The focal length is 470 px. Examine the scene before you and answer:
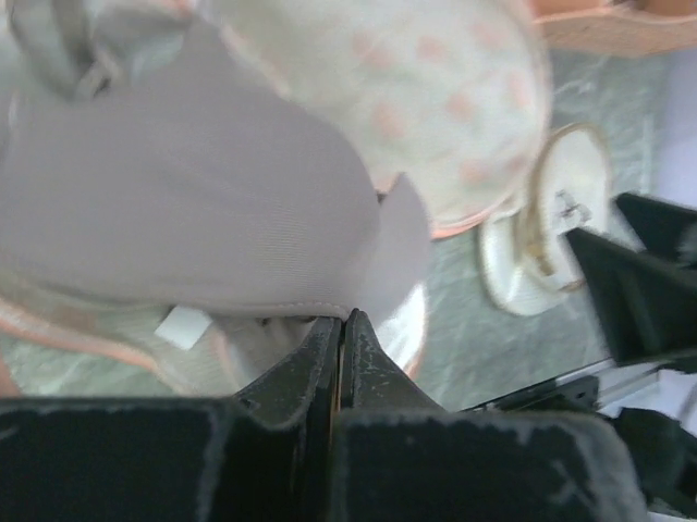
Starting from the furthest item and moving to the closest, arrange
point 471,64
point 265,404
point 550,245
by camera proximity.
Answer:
1. point 550,245
2. point 471,64
3. point 265,404

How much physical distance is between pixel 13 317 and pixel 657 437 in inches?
18.90

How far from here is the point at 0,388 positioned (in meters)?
0.228

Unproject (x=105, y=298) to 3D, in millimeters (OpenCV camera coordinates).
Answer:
(-116, 18, 229)

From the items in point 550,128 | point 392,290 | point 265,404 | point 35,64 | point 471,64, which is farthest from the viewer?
point 550,128

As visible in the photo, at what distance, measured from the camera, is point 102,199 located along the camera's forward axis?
0.707ft

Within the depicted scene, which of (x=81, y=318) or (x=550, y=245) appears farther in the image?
(x=550, y=245)

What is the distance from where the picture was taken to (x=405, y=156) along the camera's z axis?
329mm

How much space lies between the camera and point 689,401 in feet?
2.100

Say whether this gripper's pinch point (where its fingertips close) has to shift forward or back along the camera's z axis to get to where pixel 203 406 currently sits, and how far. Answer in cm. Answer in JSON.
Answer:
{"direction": "back", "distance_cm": 11.4}

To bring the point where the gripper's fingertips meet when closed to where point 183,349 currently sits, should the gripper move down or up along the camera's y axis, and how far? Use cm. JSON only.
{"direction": "down", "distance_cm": 3.1}

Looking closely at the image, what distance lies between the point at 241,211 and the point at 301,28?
0.127 meters

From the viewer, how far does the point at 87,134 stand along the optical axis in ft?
0.712

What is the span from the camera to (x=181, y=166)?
0.222 m

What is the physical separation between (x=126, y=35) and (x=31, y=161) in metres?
0.076

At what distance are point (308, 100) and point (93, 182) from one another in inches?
5.35

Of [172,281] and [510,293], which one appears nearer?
[172,281]

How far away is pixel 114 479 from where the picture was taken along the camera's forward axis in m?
0.031

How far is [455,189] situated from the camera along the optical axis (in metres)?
0.357

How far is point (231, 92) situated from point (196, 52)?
3.1 cm

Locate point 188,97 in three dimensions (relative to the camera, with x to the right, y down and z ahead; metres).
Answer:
(-0.078, -0.080, 0.233)

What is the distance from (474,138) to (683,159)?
1.571ft

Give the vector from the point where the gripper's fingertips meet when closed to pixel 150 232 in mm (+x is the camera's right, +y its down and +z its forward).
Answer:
(-90, -32, 69)

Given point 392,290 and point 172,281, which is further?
point 172,281

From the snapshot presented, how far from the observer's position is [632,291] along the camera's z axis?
0.807ft

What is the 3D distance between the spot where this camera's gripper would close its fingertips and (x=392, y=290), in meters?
0.035

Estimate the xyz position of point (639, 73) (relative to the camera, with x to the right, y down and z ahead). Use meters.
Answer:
(0.355, -0.229, 0.554)
